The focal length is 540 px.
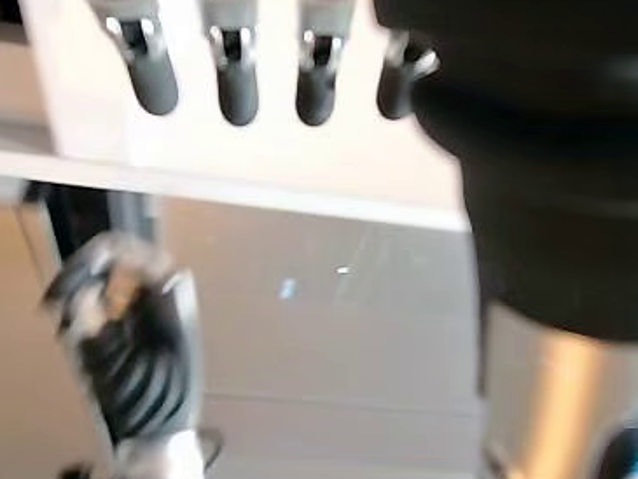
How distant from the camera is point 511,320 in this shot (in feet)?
0.28

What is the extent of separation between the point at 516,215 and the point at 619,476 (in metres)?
0.05

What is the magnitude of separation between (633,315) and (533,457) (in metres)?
0.04

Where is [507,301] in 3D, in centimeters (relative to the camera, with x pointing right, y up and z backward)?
(2.9, -1.0, -8.4)

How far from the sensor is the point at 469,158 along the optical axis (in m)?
0.07

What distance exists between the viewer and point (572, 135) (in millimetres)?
63

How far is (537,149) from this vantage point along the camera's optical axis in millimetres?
65

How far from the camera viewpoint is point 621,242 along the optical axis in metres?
0.07

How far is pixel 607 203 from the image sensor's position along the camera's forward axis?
0.06 meters

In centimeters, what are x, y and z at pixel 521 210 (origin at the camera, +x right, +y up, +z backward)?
(2.6, 0.4, -7.1)

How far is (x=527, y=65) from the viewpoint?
6.3 centimetres

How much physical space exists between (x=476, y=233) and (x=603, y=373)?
27mm

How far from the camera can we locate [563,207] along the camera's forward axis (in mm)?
67

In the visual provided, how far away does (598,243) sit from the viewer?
0.222 feet

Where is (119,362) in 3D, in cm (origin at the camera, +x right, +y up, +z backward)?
(-12.7, -7.9, -34.4)

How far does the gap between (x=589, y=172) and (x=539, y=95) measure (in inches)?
0.42

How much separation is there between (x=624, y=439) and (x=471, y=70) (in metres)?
0.06

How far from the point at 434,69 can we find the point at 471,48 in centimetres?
1.1
